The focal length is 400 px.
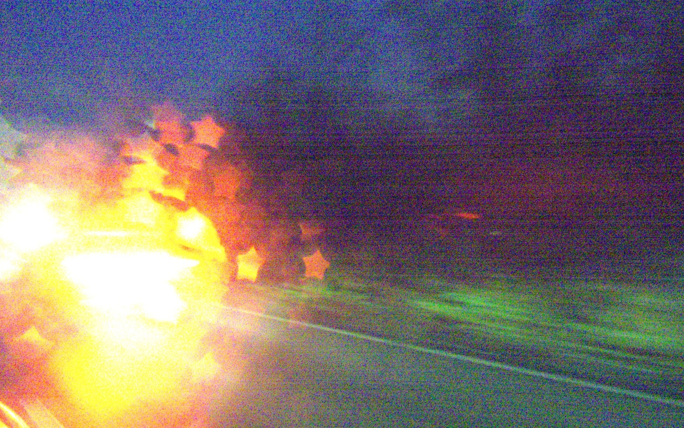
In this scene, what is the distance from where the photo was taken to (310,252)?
13.4 m

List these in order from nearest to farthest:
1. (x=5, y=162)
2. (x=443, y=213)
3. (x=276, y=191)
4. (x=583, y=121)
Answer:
(x=583, y=121) < (x=443, y=213) < (x=276, y=191) < (x=5, y=162)

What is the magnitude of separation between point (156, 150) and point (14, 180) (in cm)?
914

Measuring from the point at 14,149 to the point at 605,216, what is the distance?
3125 cm

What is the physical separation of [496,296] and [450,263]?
5.59 feet

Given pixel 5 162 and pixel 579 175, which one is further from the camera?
pixel 5 162

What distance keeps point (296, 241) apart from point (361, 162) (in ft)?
12.4

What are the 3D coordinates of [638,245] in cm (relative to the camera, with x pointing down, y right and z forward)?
(61, 586, 813)

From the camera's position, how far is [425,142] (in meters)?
12.9

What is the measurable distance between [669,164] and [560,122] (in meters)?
2.14

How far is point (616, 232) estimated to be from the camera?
853cm

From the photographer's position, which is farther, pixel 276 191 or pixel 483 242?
pixel 276 191

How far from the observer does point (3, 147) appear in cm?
2433

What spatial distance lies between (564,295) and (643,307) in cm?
118

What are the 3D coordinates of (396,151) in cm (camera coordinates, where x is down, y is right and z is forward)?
(-191, 170, 1277)

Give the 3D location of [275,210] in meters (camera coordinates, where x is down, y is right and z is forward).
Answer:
(-0.12, -2.68, 16.11)

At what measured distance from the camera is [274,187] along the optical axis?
16.5 m

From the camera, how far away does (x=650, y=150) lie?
8559 millimetres

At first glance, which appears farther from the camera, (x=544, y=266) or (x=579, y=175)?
(x=579, y=175)

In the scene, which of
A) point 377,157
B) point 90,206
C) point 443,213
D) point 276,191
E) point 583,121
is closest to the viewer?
point 583,121

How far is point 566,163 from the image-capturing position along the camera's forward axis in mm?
9765

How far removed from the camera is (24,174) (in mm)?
25702

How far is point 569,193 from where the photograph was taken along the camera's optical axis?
31.9 ft
